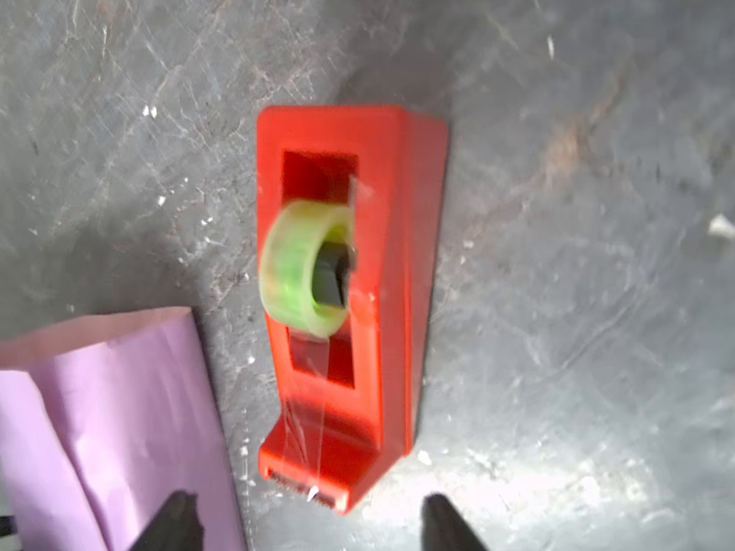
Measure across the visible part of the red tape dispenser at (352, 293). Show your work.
Physical span ≈ 14.3 cm
Endpoints: (352, 107), (352, 508)
Span in pixels = 508 - 107 = 401 px
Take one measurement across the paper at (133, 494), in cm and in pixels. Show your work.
Physical span ≈ 14.0 cm
Endpoints: (16, 523), (229, 471)
Span in pixels = √((229 - 16)² + (523 - 471)²) = 219 px
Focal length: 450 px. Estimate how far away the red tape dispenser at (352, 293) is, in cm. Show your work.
Depth = focal length × physical span / span in pixels = 450 × 14.3 / 401 = 16.0 cm
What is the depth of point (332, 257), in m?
0.159
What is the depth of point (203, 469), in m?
0.273
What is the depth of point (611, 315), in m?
0.178
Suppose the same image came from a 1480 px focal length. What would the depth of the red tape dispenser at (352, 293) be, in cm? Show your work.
Depth = focal length × physical span / span in pixels = 1480 × 14.3 / 401 = 52.8 cm
